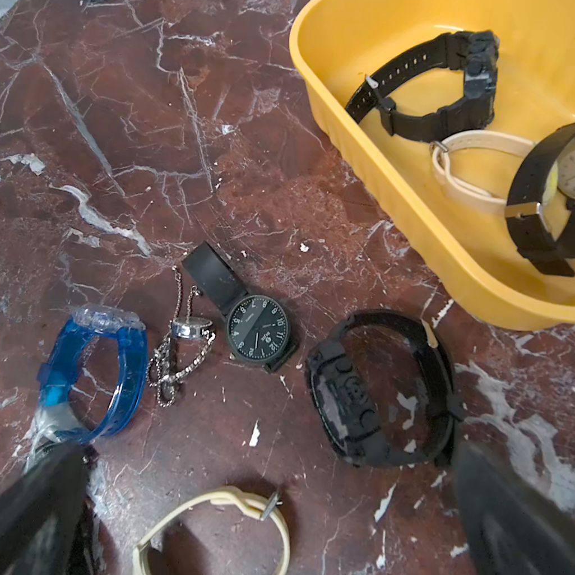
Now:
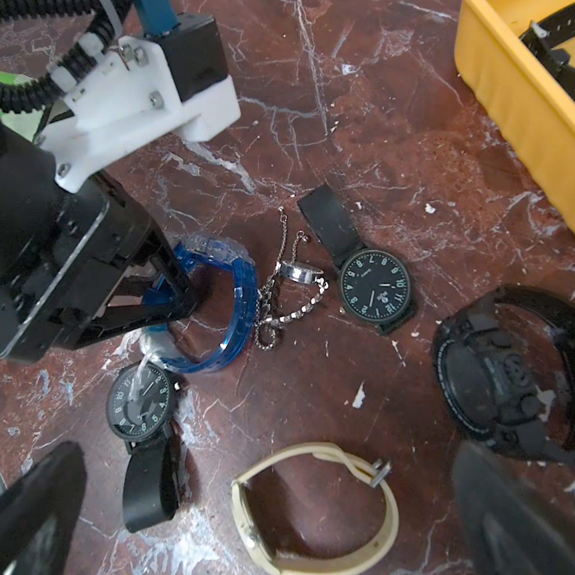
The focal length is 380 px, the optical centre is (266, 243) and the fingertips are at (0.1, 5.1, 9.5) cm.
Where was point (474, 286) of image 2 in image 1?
[345, 313]
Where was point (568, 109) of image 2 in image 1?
[375, 157]
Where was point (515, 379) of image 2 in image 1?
[356, 399]
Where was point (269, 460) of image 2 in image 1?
[170, 515]
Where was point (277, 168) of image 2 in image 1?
[170, 229]
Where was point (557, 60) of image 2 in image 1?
[386, 107]
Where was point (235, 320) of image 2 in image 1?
[121, 384]
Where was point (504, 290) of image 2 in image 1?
[353, 317]
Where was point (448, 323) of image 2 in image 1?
[310, 355]
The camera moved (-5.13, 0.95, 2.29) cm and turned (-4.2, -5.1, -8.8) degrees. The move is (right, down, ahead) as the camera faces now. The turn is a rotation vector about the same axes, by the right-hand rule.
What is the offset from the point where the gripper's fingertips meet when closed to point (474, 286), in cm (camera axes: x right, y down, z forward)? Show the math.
In image 1: (345, 313)
Lens distortion: small
Corrected for the turn = (345, 313) rotated by (4.2, 5.1, 8.8) degrees = (370, 300)
Parallax in x = 370 - 474 = -104 px
Pixels from centre = 370 - 266 = 104 px
Depth = (focal length · move right - pixels from centre · move ahead) / parallax = (380 · (-5.13) - 104 · 2.29) / (-104) = (-1949.4 - 238.16) / (-104) = -2187.56 / (-104) = 21.0 cm
Right of the camera = (x - centre x) · depth / focal length = (474 - 266) · 21.0 / 380 = 11.5 cm
Down from the camera = (y - centre y) · depth / focal length = (286 - 243) · 21.0 / 380 = 2.4 cm
Offset = (right, down, depth) - fingertips = (11.5, 2.4, 21.0) - (0.1, 5.1, 9.5) = (11.4, -2.7, 11.5) cm
Between the fingers? no
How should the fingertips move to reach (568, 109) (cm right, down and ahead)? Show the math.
In image 1: (375, 157)
Lens distortion: small
Corrected for the turn = (375, 157) rotated by (4.2, 5.1, 8.8) degrees = (430, 145)
Parallax in x = 430 - 568 = -138 px
Pixels from centre = 430 - 266 = 164 px
Depth = (focal length · move right - pixels from centre · move ahead) / parallax = (380 · (-5.13) - 164 · 2.29) / (-138) = (-1949.4 - 375.56) / (-138) = -2324.96 / (-138) = 16.8 cm
Right of the camera ≈ 13.4 cm
Down from the camera ≈ -5.6 cm
Offset = (right, down, depth) - fingertips = (13.4, -5.6, 16.8) - (0.1, 5.1, 9.5) = (13.3, -10.7, 7.3) cm
Between the fingers? no
